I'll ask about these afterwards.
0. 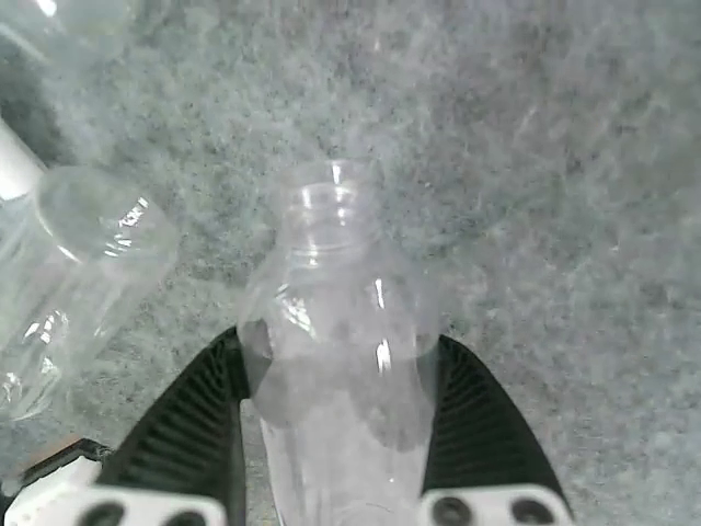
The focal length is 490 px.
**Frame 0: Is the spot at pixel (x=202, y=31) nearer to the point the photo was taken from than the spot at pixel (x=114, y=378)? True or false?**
True

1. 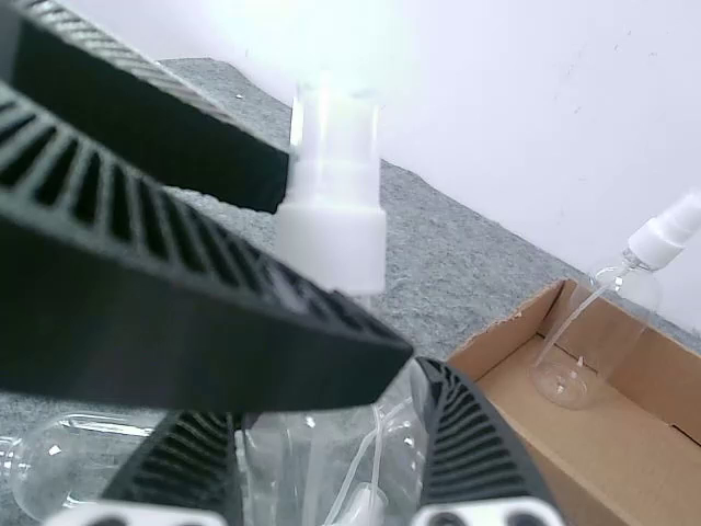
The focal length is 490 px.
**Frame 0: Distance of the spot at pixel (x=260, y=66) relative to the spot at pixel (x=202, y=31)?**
Roughly 0.019 m

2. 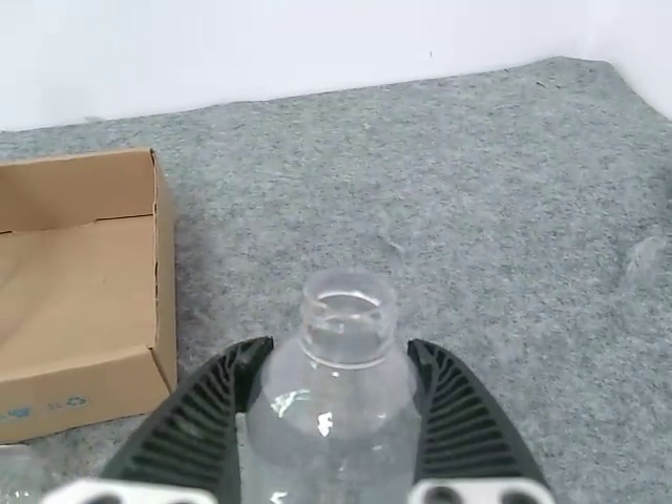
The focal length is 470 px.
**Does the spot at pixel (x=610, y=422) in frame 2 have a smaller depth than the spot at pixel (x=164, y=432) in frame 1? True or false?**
False

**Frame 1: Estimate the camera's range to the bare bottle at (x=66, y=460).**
Roughly 0.219 m

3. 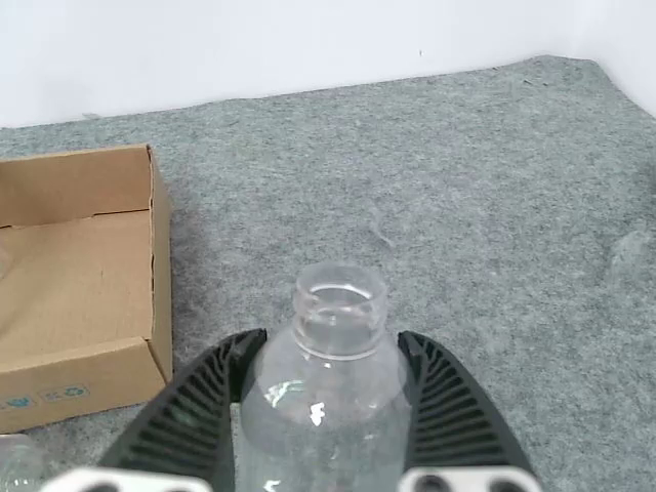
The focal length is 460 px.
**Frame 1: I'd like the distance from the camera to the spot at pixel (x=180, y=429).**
Roughly 0.090 m

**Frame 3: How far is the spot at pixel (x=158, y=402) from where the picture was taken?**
Roughly 0.091 m

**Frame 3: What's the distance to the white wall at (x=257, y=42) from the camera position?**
Roughly 0.431 m

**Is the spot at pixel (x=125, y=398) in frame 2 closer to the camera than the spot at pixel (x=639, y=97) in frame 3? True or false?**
True

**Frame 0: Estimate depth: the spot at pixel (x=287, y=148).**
Roughly 0.163 m

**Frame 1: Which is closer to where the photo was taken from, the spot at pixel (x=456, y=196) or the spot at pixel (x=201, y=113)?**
The spot at pixel (x=201, y=113)

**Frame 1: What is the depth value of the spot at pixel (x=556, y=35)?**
Roughly 0.424 m

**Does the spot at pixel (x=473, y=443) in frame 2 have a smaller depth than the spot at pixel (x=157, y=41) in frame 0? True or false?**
True

